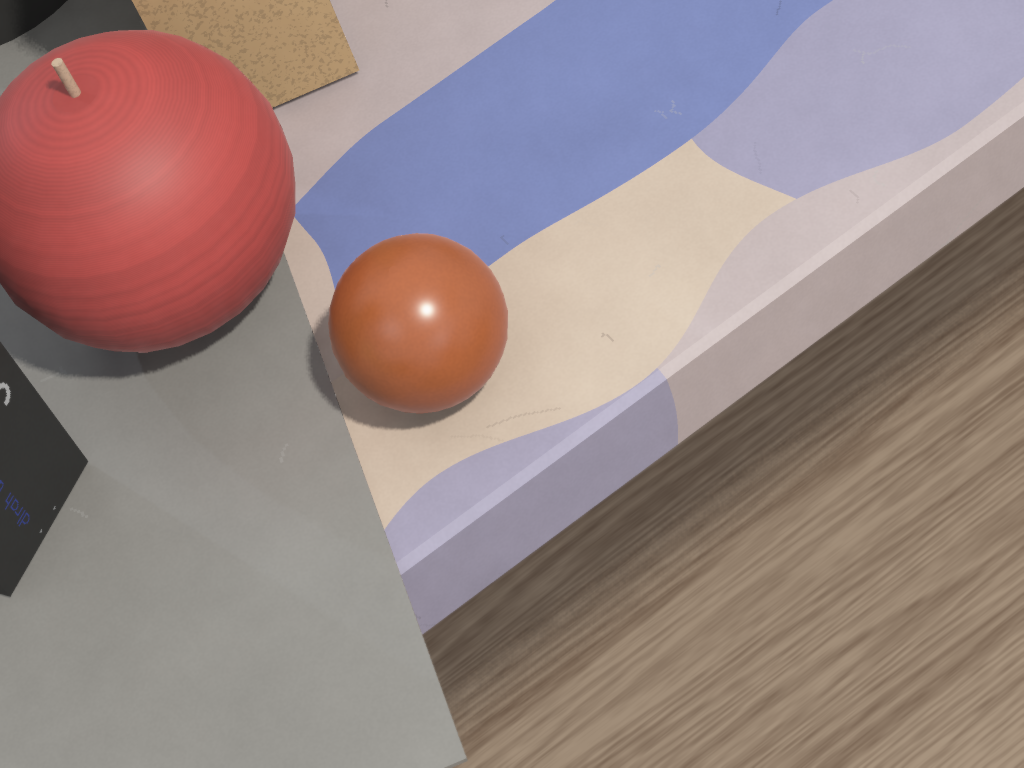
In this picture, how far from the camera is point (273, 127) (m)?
0.503 metres

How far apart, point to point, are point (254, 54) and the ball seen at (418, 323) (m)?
0.113 metres

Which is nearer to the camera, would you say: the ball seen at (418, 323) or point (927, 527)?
The ball seen at (418, 323)

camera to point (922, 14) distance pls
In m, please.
0.533 metres

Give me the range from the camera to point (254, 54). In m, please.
0.549 metres

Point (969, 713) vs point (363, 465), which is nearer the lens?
Point (363, 465)

